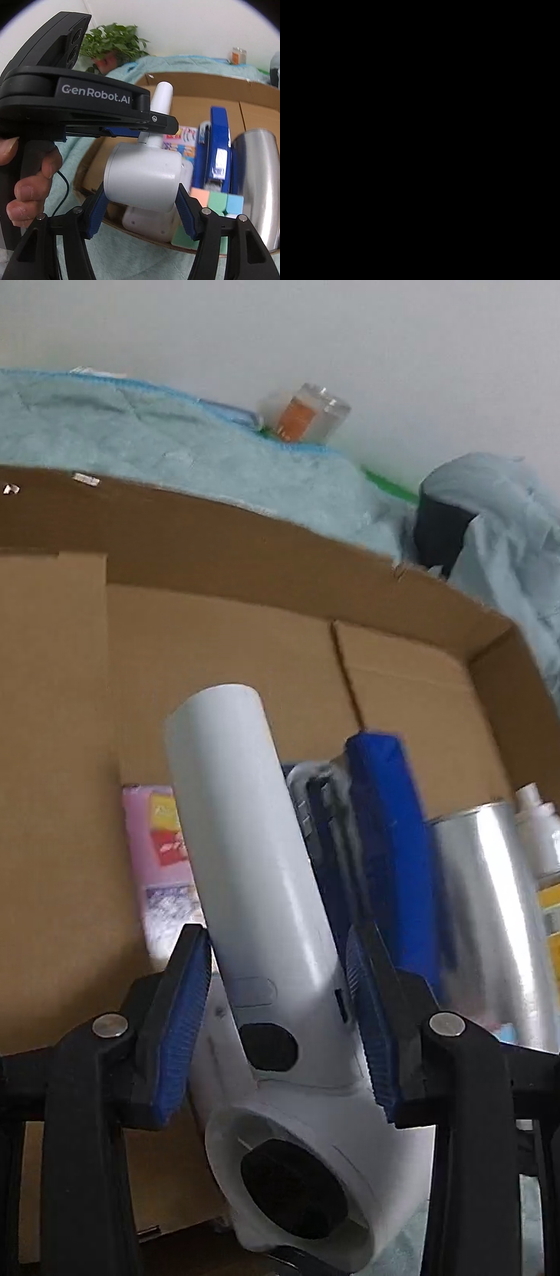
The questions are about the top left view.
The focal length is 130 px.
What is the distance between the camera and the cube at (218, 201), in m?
About 0.087 m

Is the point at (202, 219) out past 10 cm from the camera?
No

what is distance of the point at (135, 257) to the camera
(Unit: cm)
About 12.8 cm

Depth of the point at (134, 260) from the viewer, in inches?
About 4.9 in

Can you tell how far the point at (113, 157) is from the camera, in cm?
About 10.5 cm

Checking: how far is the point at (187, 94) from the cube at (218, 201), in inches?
About 12.1 in

